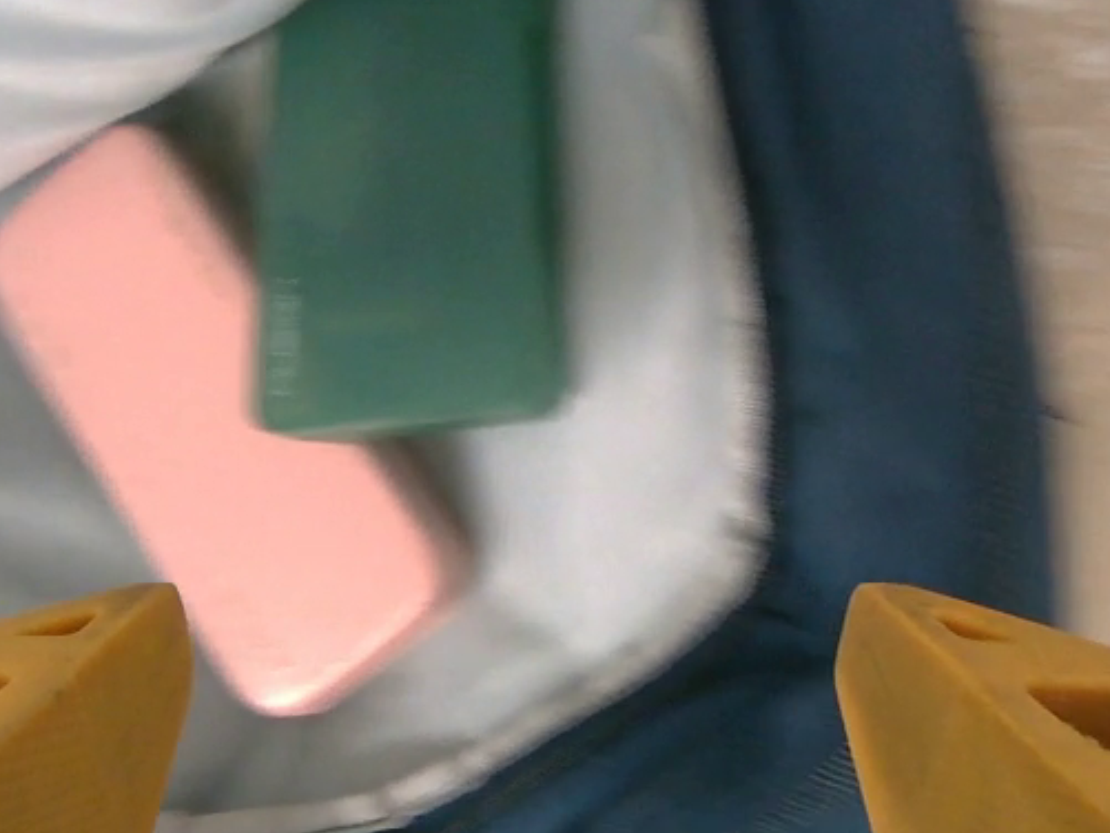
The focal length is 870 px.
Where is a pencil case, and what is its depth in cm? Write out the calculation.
Location: (202, 475)
Edges: (47, 180), (380, 666)
Size in pixels = sqrt((380 - 47)**2 + (666 - 180)**2) = 589 px
True size ~ 16.3 cm
Depth = focal length * true size / size in pixels = 870 * 16.3 / 589 = 24.1 cm
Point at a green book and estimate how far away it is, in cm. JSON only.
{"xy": [413, 209], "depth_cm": 19.4}
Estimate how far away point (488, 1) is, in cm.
19.7
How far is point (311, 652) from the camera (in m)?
0.212
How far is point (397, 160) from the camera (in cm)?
19.6
